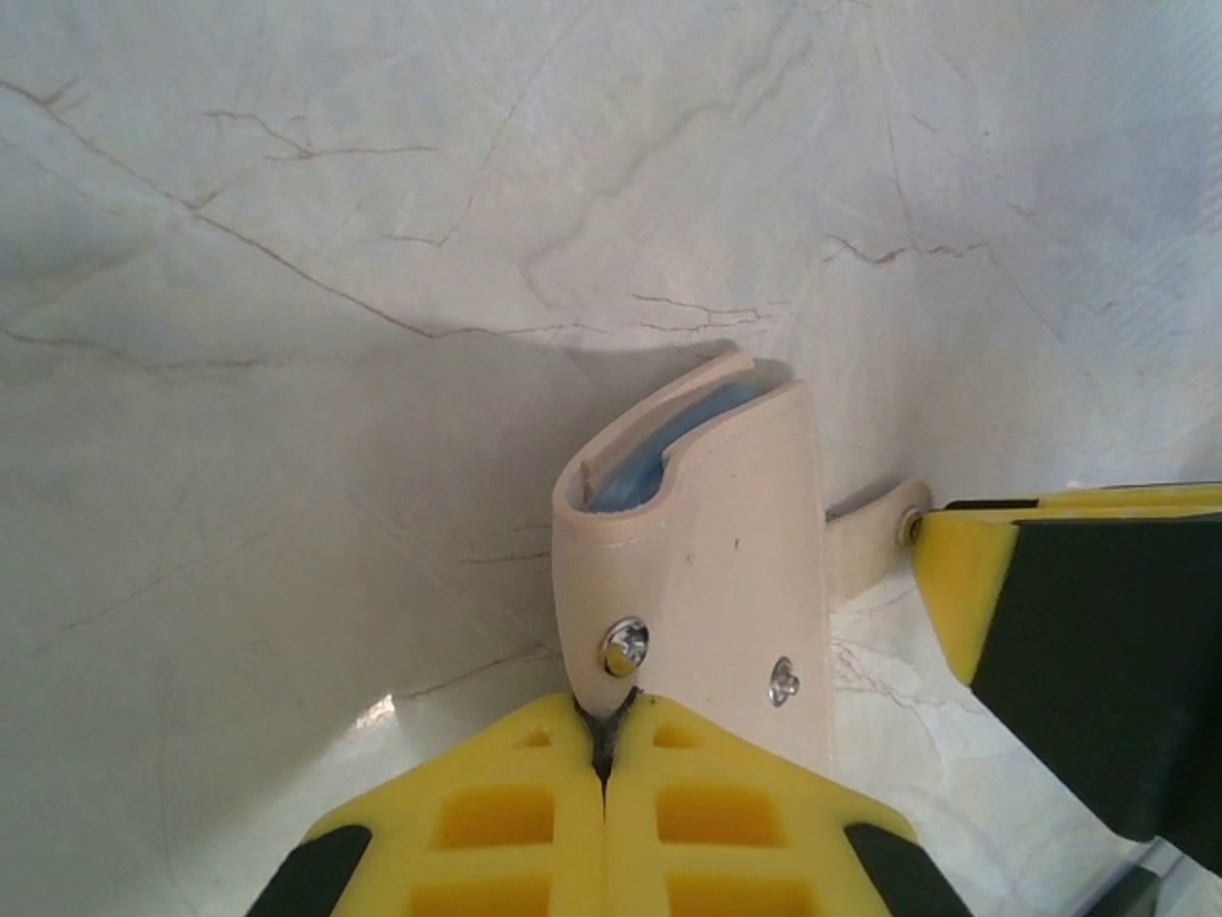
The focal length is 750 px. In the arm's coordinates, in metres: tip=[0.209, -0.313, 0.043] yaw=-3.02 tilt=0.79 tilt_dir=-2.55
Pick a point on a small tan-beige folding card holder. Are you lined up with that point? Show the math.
Small tan-beige folding card holder: at (707, 554)
Where the gripper would land if lowered straight down: (492, 681)
Offset right in the picture ≈ 0.032 m
Offset up in the picture ≈ 0.016 m
Picture right, in the arm's axes = (cos(yaw), sin(yaw)) = (cos(-3.02), sin(-3.02)) = (-0.993, -0.121)
Picture up, in the arm's axes = (-sin(yaw), cos(yaw)) = (0.121, -0.993)
Move = offset right × picture right + offset up × picture up = 0.032 × (-0.993, -0.121) + 0.016 × (0.121, -0.993) = (-0.030, -0.020) m
New position = tip + move = (0.209, -0.313) + (-0.030, -0.020) = (0.179, -0.333) m
Distance to move = √((-0.030)² + (-0.020)²) = 0.036 m
Lined up (within 0.02 m)? 0.036 ≥ 0.02, so no
